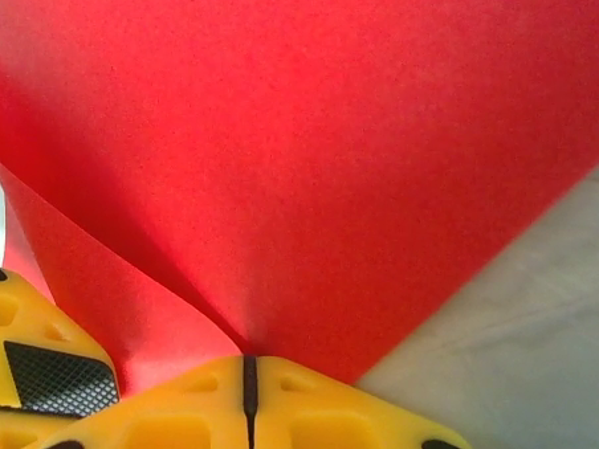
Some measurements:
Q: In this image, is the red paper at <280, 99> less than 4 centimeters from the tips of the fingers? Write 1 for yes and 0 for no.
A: 0
